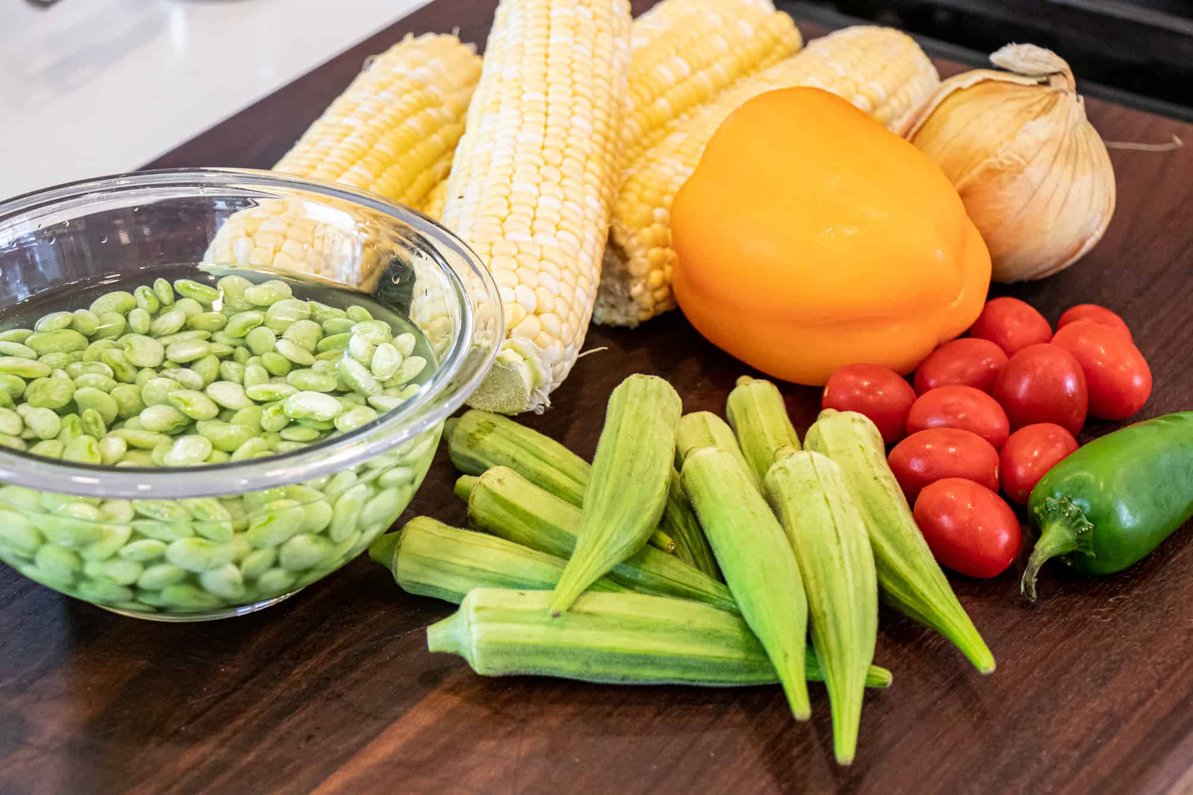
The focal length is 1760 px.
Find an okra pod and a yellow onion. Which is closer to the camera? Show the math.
Okra pod: pixel (609, 642), depth ~ 41.7 cm
Yellow onion: pixel (1021, 161), depth ~ 54.0 cm
Depths: 41.7 < 54.0
Closer: okra pod
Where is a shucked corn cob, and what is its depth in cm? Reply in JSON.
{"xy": [676, 155], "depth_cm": 56.4}
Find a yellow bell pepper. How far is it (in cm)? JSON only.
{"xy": [823, 241], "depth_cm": 50.2}
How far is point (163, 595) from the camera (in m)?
0.404
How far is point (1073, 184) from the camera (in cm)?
54.5
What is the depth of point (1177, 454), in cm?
45.4
